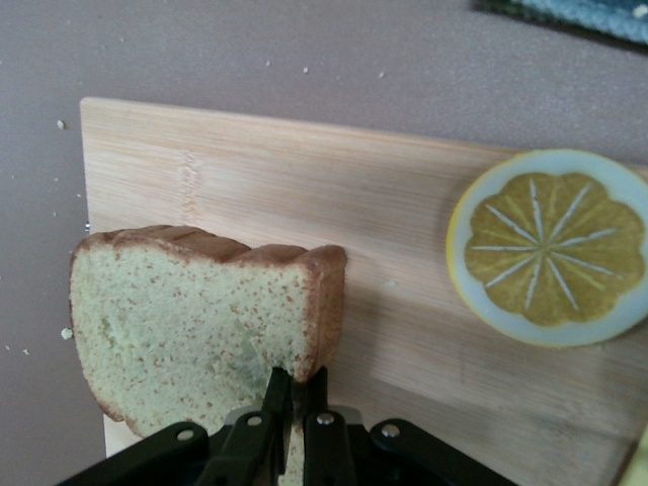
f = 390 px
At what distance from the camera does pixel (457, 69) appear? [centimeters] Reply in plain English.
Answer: Its depth is about 12.6 centimeters.
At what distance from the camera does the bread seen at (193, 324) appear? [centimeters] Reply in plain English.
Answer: Its depth is about 15.9 centimeters.
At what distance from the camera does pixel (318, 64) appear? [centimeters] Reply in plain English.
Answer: Its depth is about 14.5 centimeters.
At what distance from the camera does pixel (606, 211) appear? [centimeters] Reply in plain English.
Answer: Its depth is about 10.4 centimeters.
